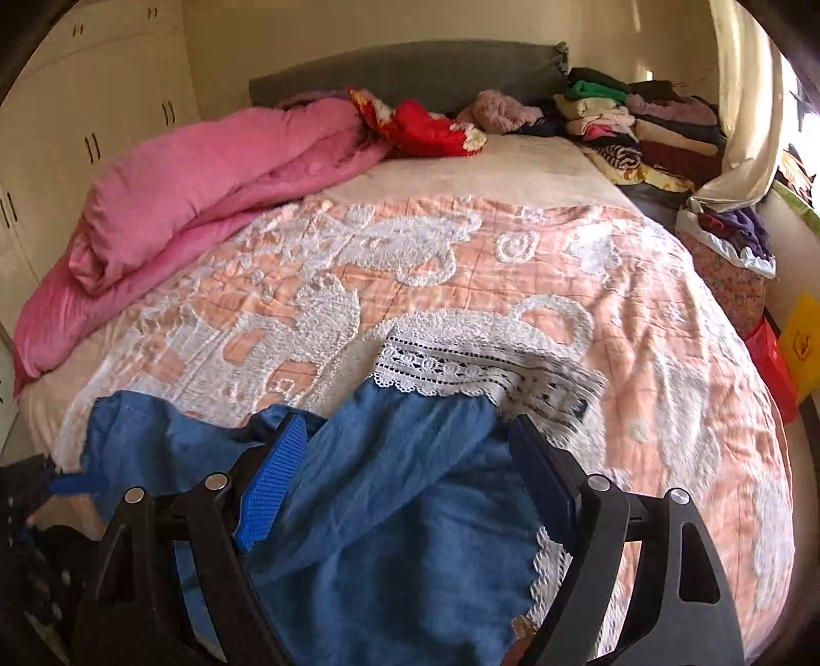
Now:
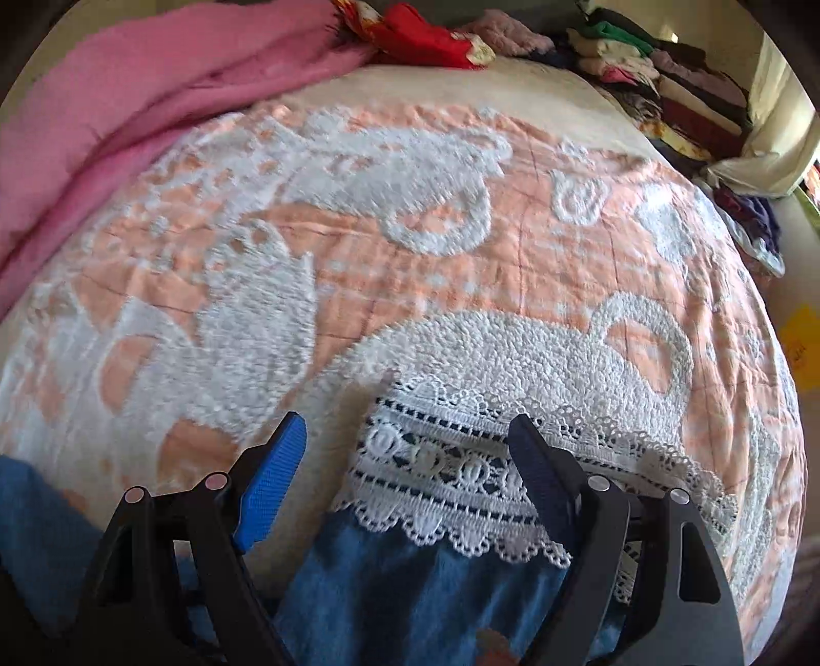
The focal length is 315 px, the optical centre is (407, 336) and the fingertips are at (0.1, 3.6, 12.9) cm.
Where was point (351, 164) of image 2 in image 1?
[377, 243]
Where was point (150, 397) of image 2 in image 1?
[264, 354]
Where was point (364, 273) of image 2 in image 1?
[384, 297]
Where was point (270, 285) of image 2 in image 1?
[336, 304]
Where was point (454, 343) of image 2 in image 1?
[427, 322]
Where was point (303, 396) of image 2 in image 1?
[353, 344]
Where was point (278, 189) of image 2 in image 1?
[334, 258]
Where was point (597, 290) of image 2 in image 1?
[518, 295]
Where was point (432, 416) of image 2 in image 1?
[411, 342]
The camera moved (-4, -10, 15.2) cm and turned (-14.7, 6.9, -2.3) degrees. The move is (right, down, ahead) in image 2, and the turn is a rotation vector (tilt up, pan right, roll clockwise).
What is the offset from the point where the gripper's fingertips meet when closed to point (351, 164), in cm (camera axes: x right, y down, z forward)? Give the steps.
Match in image 1: (377, 243)
Lens distortion: too large to triangulate
Estimated depth ≈ 25.4 cm
Right of the camera ≈ -5.1 cm
Down from the camera ≈ -15.8 cm
Offset = (right, down, depth) − fingertips = (-5.1, -15.8, 25.4) − (0.1, 3.6, 12.9) = (-5.2, -19.4, 12.5) cm
Between the fingers? no
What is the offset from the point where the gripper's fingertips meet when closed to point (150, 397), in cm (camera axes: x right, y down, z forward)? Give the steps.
Match in image 1: (264, 354)
Lens distortion: too large to triangulate
Estimated depth ≈ 13.5 cm
Right of the camera ≈ -14.9 cm
Down from the camera ≈ 3.5 cm
Offset = (right, down, depth) − fingertips = (-14.9, 3.5, 13.5) − (0.1, 3.6, 12.9) = (-15.0, -0.1, 0.6) cm
Between the fingers? no
